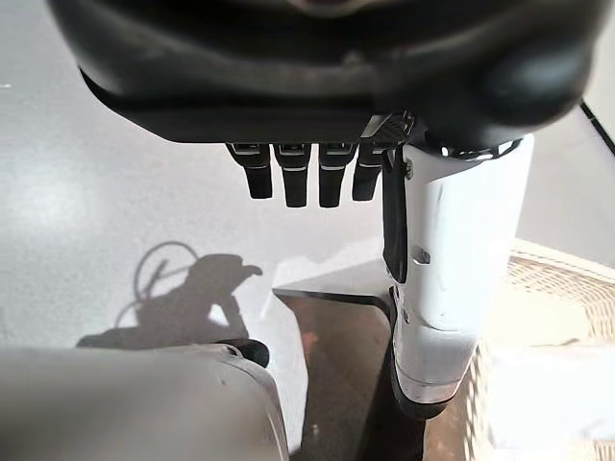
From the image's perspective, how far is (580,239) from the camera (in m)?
0.933

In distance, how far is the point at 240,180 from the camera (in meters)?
0.642

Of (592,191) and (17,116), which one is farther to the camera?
(592,191)

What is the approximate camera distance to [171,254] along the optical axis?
55.5 centimetres

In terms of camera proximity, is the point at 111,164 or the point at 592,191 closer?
the point at 111,164

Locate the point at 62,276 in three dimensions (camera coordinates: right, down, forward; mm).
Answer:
(-399, 80, 489)

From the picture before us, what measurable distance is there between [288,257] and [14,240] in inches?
17.33

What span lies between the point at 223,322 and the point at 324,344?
19.9 cm

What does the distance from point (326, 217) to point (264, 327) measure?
26.1 cm

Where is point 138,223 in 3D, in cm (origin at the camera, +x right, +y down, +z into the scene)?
(-31.3, -0.3, 54.9)

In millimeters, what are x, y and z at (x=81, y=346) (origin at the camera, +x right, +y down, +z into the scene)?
(-358, 185, 473)

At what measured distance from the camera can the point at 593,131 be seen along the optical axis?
1.122m

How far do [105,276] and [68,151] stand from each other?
230mm

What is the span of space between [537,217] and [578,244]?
173 millimetres

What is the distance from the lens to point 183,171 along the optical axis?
604 mm

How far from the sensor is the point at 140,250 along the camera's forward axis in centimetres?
53.9

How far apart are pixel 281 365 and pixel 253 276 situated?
0.172 m

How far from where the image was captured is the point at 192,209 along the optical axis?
59.1 centimetres

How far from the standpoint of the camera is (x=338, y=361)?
61.3 centimetres

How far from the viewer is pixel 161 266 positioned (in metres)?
0.545
